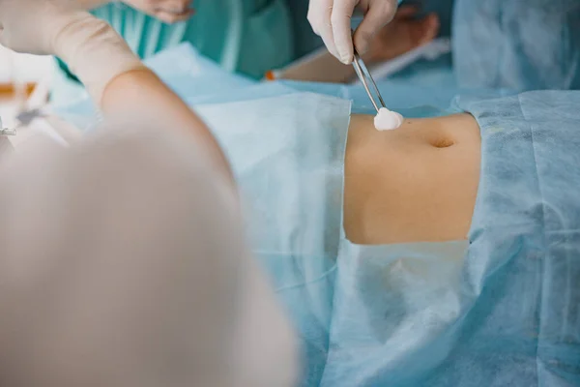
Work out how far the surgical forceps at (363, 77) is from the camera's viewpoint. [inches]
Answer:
49.0 in
